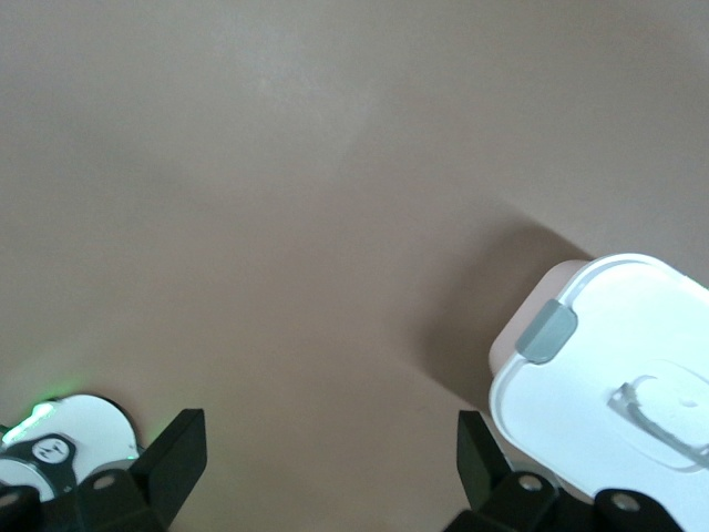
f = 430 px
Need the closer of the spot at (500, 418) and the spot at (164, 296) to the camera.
spot at (500, 418)

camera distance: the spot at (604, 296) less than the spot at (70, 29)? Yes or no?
Yes.

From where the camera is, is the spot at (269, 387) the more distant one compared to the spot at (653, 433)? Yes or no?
Yes.

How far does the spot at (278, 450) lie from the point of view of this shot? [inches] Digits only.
25.5

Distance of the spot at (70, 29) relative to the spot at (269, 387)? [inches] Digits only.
21.9

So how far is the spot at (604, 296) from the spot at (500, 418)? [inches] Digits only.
6.4

